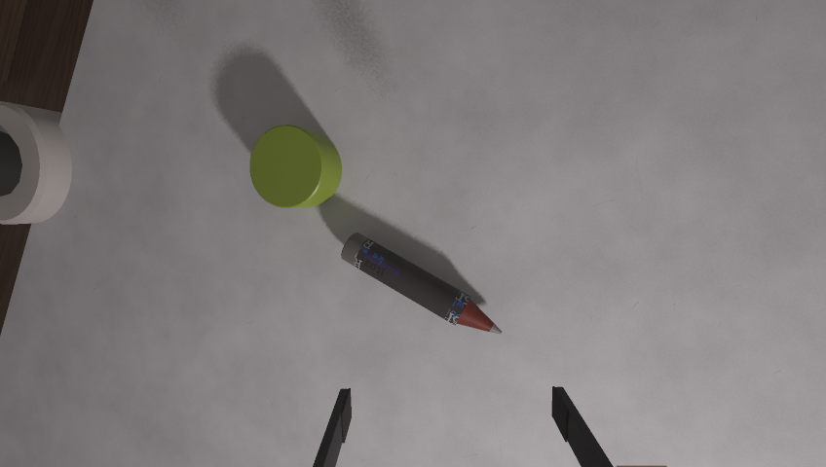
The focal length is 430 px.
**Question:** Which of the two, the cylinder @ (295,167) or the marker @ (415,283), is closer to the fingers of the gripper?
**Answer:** The marker.

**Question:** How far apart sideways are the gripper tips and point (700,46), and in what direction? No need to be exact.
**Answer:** Right by 13 cm.

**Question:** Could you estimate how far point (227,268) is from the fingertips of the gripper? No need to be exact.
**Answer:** 19 cm.

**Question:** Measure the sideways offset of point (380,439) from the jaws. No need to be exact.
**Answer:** Left by 4 cm.

